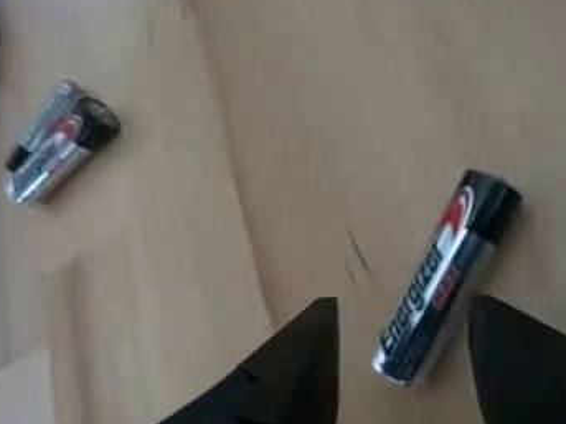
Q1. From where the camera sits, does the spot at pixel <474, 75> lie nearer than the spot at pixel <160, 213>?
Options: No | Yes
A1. Yes

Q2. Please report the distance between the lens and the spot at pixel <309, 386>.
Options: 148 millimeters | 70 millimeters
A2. 70 millimeters

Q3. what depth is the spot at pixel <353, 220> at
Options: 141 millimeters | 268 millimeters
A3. 141 millimeters

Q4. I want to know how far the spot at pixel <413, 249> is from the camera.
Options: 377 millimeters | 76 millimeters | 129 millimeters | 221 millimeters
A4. 129 millimeters

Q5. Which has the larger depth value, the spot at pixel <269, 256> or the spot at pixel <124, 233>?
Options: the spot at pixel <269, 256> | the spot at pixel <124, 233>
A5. the spot at pixel <124, 233>

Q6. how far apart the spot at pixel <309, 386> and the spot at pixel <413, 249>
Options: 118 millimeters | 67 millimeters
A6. 67 millimeters

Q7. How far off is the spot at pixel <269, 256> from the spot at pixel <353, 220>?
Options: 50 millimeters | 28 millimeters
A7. 28 millimeters

